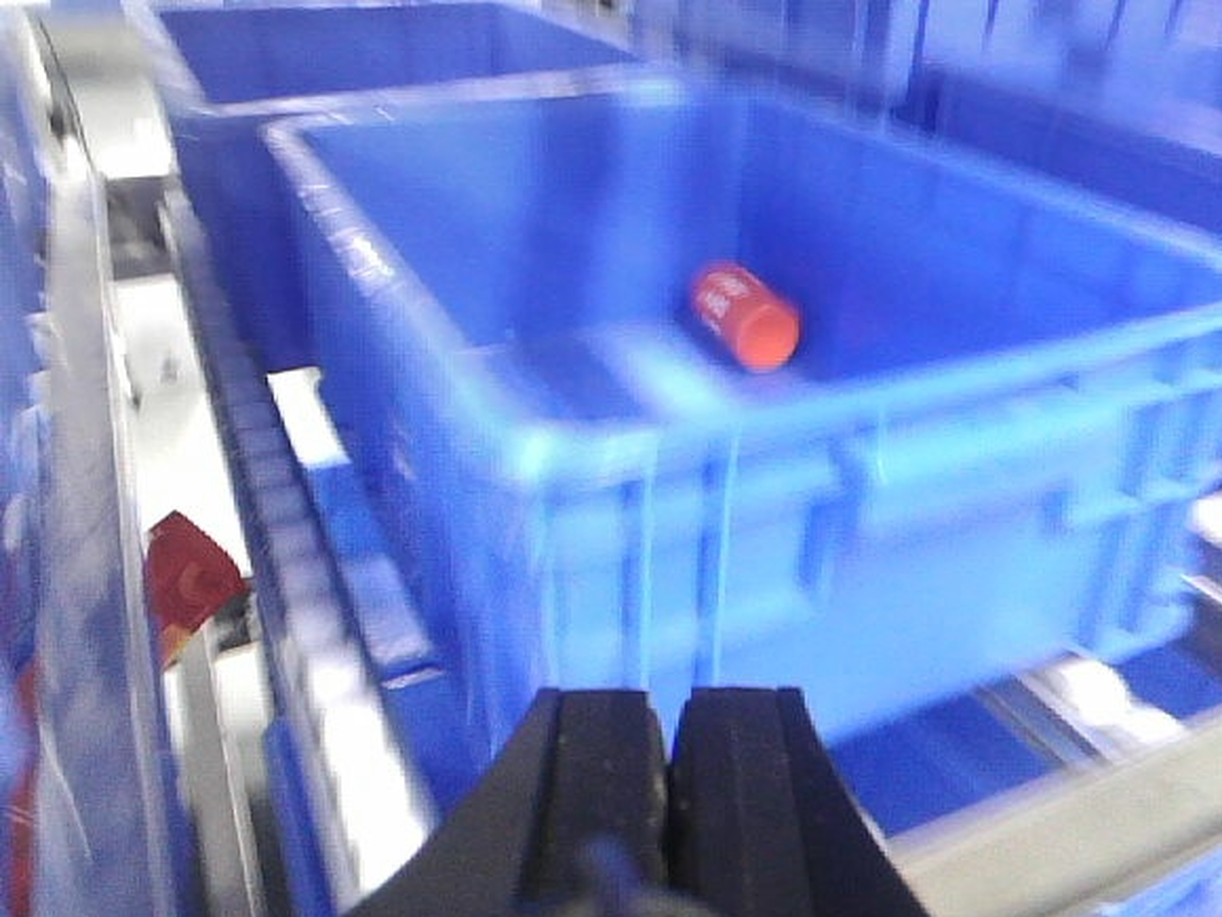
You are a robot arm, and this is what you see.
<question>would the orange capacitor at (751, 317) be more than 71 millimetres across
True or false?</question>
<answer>false</answer>
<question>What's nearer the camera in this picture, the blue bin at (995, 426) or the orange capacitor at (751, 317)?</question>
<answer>blue bin</answer>
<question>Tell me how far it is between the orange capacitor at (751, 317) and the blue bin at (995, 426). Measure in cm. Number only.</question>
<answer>34.9</answer>
